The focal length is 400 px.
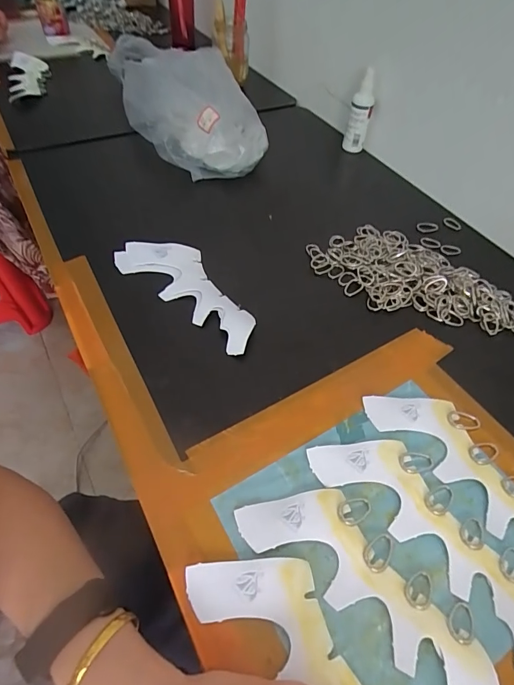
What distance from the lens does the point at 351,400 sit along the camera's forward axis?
412 millimetres

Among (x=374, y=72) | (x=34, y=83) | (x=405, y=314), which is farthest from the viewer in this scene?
(x=34, y=83)

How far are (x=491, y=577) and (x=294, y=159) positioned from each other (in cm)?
61.5

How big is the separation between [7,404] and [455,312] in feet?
3.929

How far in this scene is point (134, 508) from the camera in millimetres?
518

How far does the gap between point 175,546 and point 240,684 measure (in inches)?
3.98

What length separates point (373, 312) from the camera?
495mm

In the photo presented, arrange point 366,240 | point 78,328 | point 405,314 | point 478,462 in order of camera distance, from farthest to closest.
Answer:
point 366,240
point 405,314
point 78,328
point 478,462

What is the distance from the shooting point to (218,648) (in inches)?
10.98

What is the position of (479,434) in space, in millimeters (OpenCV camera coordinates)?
(224, 93, 397)

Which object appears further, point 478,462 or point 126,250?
point 126,250

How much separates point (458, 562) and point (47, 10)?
4.107 ft

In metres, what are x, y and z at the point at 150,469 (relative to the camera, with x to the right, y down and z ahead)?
(-0.096, 0.114, 0.356)

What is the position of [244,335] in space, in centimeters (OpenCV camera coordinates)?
(-1.3, -0.7, 43.3)

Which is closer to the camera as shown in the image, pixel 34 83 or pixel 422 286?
pixel 422 286

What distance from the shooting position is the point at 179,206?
668 mm

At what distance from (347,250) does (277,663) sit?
1.505ft

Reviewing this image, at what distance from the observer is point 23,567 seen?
0.298 meters

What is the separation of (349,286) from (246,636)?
0.387 metres

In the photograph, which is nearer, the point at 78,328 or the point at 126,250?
the point at 78,328

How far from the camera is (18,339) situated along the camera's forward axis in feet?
4.213

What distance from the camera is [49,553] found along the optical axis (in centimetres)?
30.7

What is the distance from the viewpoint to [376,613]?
0.982ft
